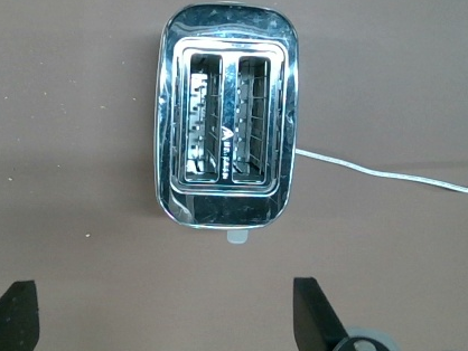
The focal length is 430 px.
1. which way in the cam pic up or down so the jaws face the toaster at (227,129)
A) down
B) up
B) up
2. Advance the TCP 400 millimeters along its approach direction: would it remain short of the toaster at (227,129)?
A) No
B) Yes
A) No
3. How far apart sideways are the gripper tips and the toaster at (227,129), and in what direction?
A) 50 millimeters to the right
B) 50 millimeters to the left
A) 50 millimeters to the right
